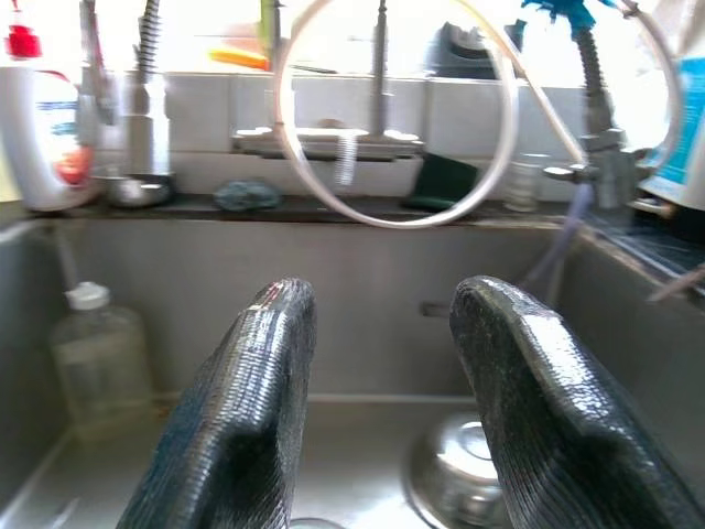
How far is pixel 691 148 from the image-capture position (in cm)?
37.9

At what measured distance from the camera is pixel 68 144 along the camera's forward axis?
16.79 inches

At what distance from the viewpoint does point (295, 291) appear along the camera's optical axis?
0.295ft

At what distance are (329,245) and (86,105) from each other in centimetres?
27.7

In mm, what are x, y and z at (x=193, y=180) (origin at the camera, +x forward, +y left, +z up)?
(475, 174, 93)

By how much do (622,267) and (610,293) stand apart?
2.7 cm

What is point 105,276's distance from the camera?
18.18 inches

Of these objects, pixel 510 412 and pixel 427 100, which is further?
pixel 427 100

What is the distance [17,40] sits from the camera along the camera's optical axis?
0.392 m

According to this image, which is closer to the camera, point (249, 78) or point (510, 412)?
point (510, 412)

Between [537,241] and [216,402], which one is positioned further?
[537,241]

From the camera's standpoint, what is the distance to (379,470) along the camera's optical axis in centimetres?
43.7

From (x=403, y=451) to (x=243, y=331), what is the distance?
0.433 m

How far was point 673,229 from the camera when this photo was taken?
399 mm

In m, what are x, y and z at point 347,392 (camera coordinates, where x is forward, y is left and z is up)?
(0.519, 0.009, -0.148)

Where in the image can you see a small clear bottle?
(102, 358)

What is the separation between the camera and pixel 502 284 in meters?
0.090

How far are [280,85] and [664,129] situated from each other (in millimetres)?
319
